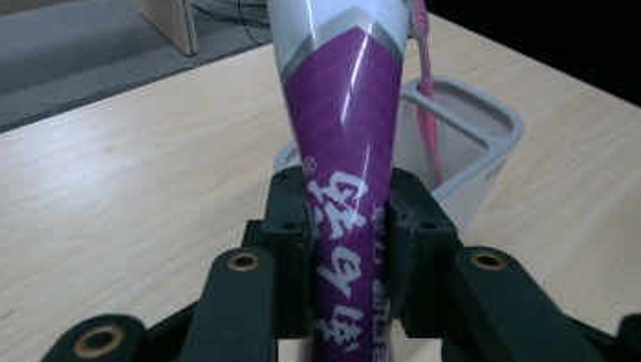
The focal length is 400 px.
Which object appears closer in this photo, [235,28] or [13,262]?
[13,262]

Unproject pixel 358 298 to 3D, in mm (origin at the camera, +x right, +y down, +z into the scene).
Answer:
(8, 24, 82)

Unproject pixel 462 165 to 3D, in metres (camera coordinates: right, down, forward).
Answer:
(0.089, -0.010, 0.253)

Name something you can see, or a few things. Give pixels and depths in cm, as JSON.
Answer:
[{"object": "toothpaste tube", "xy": [343, 134], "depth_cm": 8.1}]

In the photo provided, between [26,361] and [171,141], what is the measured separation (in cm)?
20.9

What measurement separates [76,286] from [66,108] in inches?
56.30

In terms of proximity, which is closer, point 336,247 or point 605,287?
point 336,247

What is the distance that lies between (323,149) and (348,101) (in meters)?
0.011

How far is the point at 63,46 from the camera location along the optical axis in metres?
1.729

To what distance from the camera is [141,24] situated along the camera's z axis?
191.1 centimetres

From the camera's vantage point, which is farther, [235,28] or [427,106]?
[235,28]

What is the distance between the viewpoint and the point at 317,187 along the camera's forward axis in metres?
0.083

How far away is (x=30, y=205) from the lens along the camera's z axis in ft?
1.035

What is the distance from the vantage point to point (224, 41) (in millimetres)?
1827

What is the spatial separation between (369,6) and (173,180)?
301 millimetres

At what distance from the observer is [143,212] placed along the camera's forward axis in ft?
1.045

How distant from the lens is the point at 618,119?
45.2 centimetres

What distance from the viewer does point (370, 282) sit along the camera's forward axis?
0.082 metres
